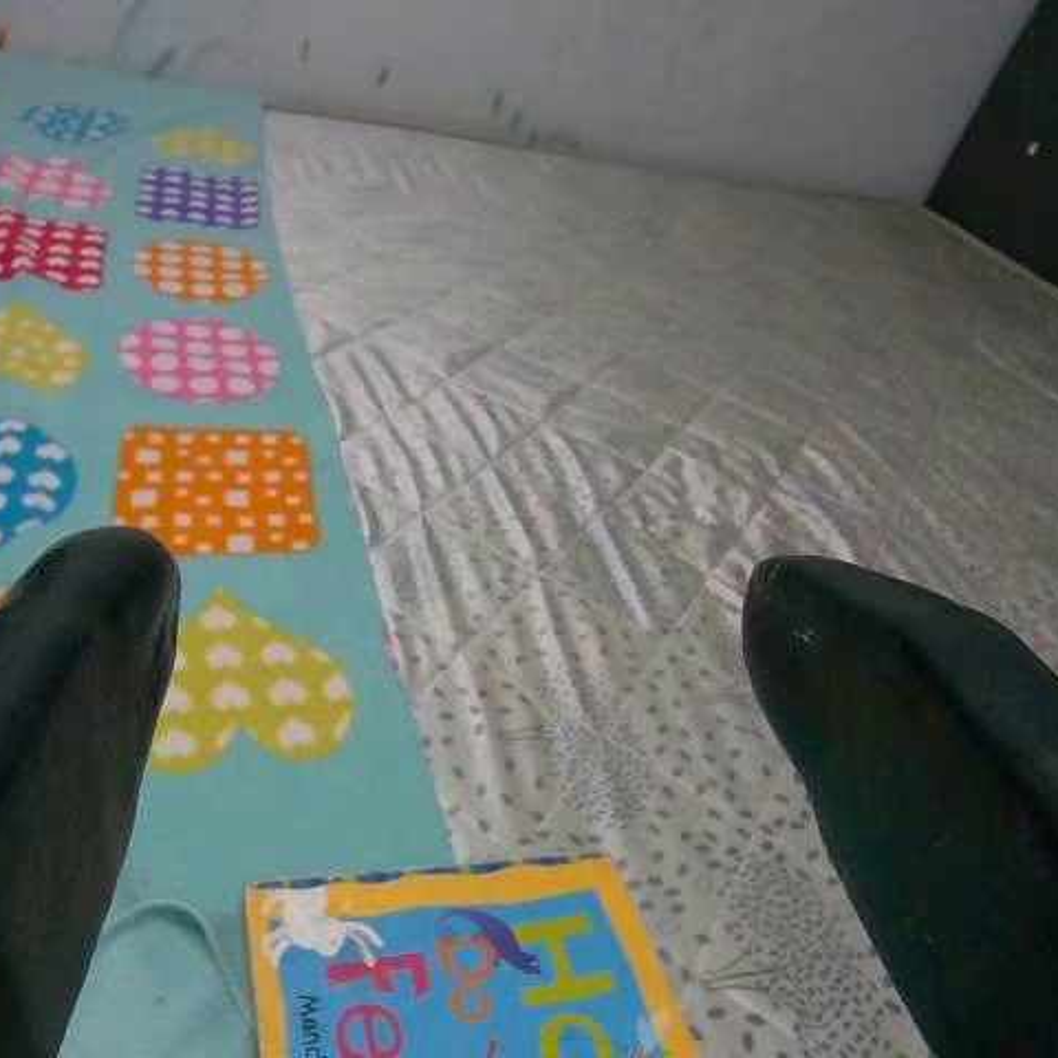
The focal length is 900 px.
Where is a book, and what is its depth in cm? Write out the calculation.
Location: (494, 959)
Opposite edges: (250, 957), (657, 957)
Span in pixels = 657 - 250 = 407 px
True span: about 18.5 cm
Distance from the camera = focal length * true span / span in pixels = 900 * 18.5 / 407 = 40.9 cm
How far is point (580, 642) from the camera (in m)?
0.572
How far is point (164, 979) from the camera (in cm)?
35.4
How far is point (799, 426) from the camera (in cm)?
86.4
